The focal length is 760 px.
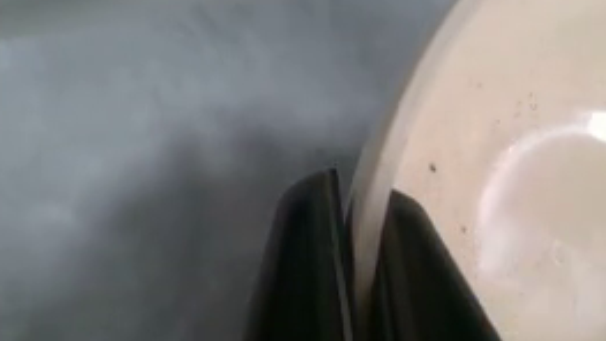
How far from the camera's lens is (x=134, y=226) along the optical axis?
2.172 ft

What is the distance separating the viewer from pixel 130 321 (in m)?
0.67

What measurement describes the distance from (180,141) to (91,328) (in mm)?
185

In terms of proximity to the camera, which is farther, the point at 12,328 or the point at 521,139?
the point at 12,328

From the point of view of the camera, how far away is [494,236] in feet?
0.54

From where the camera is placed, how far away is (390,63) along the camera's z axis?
69.8cm

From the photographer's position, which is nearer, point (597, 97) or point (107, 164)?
point (597, 97)

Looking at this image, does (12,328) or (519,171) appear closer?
(519,171)

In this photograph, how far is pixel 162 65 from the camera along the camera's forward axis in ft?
2.16

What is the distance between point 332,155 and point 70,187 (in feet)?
0.77

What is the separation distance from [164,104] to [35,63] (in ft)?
0.36

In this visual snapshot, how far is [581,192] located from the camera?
6.72 inches

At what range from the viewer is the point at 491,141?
0.524 ft

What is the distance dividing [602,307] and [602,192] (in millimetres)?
27

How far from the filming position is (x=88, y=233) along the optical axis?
2.149 ft

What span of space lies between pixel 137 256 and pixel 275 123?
0.559 ft

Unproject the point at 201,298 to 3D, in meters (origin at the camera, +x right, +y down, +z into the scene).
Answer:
(-0.091, 0.116, 0.679)

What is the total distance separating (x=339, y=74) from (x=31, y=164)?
27.9 cm

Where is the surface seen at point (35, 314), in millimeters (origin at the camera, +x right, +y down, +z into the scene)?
(-234, 126, 653)

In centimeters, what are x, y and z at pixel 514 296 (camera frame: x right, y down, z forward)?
(4.7, 2.8, 16.6)

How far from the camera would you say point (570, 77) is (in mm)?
162
